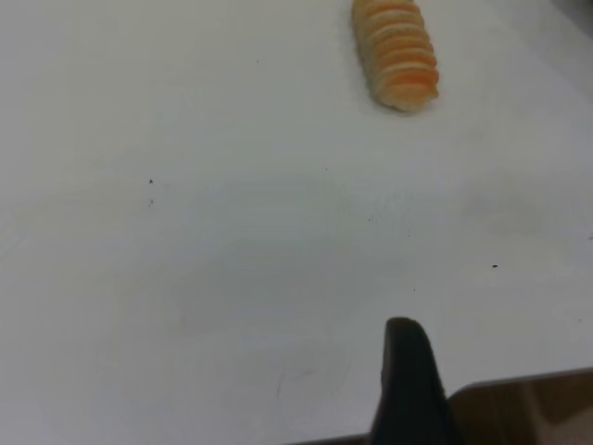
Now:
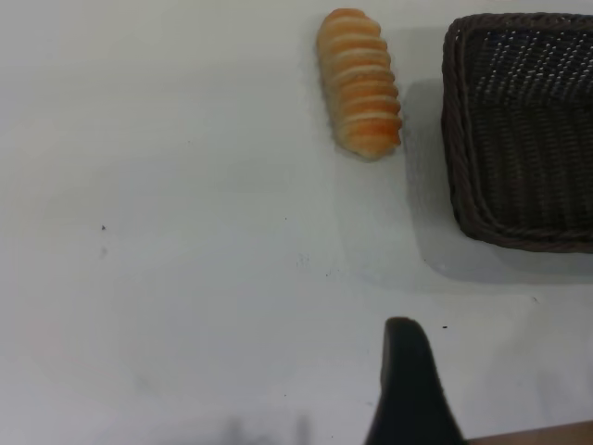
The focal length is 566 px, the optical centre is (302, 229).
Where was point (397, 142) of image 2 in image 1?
[436, 94]
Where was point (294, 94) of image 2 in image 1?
[331, 61]
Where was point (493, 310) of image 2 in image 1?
[546, 248]
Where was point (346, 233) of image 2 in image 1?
[389, 180]
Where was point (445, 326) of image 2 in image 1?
[495, 265]
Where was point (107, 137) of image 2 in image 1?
[155, 104]
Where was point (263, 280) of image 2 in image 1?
[307, 225]
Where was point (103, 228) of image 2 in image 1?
[151, 182]
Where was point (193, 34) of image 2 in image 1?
[235, 16]
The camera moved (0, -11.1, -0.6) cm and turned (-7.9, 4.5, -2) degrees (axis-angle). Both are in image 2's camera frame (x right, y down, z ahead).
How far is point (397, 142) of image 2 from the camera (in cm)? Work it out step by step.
In image 1: (436, 94)
Lens distortion: small
Corrected for the turn = (436, 94) rotated by (7.9, -4.5, 2) degrees = (401, 15)
Shift in y = 15 - 142 = -127 px
Pixels from centre = 15 - 229 = -214 px
Depth = (focal length * move down - pixels from centre * move ahead) / shift = (566 * (-11.1) - (-214) * (-0.6)) / (-127) = (-6282.6 - 128.4) / (-127) = -6411 / (-127) = 50.5 cm
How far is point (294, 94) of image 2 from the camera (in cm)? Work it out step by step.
In image 1: (331, 61)
Lens distortion: small
Corrected for the turn = (331, 61) rotated by (7.9, -4.5, 2) degrees = (294, -27)
Shift in y = -27 - 94 = -121 px
Pixels from centre = -27 - 229 = -256 px
Depth = (focal length * move down - pixels from centre * move ahead) / shift = (566 * (-11.1) - (-256) * (-0.6)) / (-121) = (-6282.6 - 153.6) / (-121) = -6436.2 / (-121) = 53.2 cm
